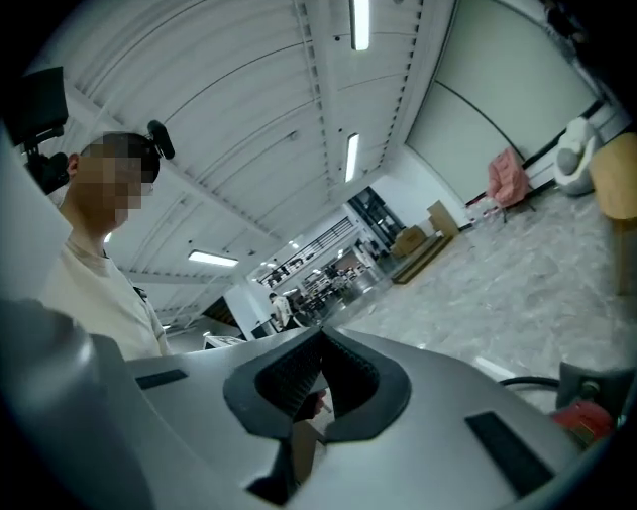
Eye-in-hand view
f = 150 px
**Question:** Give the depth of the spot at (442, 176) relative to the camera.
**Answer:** 2.69 m

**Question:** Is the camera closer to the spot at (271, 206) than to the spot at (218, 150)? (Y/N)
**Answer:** N

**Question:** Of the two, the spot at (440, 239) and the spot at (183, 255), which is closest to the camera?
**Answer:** the spot at (183, 255)

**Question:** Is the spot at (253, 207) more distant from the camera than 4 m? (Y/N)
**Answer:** N

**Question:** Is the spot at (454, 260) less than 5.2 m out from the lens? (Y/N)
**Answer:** Y

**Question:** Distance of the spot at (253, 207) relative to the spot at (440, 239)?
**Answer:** 4.32 m

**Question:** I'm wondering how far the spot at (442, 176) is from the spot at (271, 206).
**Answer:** 3.87 m

